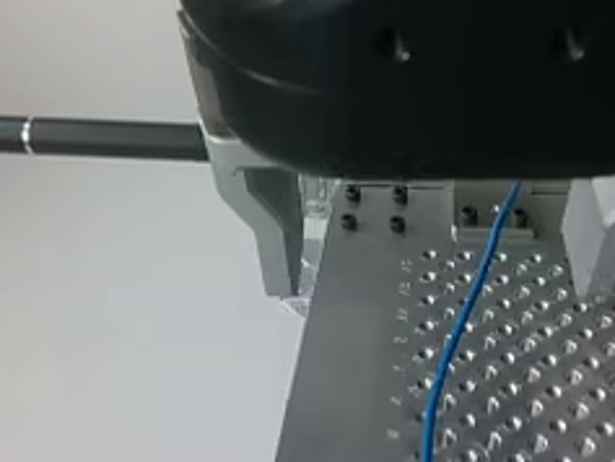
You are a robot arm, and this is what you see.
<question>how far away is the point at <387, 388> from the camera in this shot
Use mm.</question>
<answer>366 millimetres</answer>
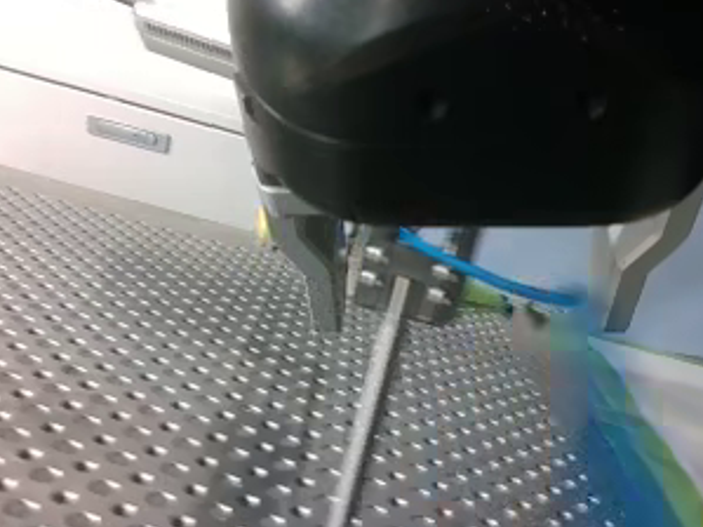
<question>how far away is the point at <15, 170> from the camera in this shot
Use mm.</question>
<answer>650 millimetres</answer>
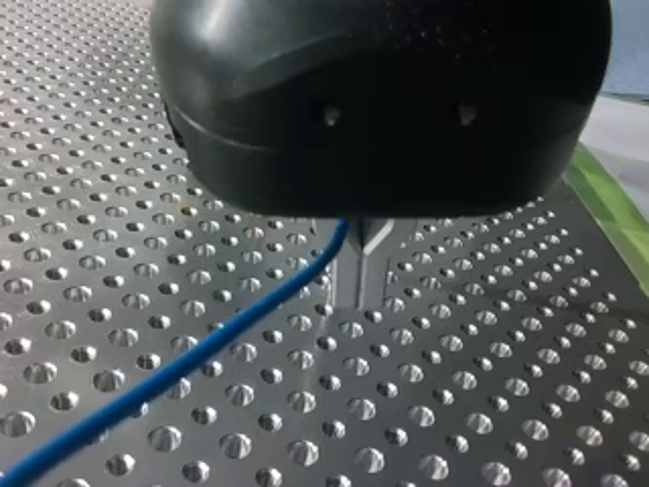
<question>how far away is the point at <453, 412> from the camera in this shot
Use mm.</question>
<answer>207 millimetres</answer>
